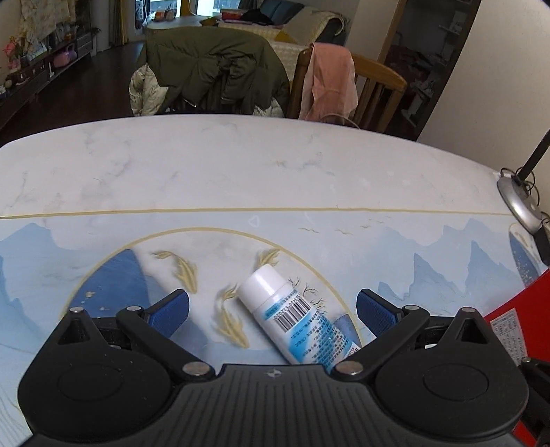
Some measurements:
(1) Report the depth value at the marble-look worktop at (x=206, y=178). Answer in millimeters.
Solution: Approx. 267 mm.
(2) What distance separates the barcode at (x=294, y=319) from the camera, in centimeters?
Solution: Approx. 16.0 cm.
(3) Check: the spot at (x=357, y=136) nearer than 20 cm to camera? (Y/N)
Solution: N.
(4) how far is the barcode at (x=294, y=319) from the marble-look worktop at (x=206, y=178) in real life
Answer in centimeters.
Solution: Approx. 17.5 cm.
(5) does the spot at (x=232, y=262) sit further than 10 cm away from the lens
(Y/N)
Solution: Y.
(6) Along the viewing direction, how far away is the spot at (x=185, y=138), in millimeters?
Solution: Approx. 306 mm.
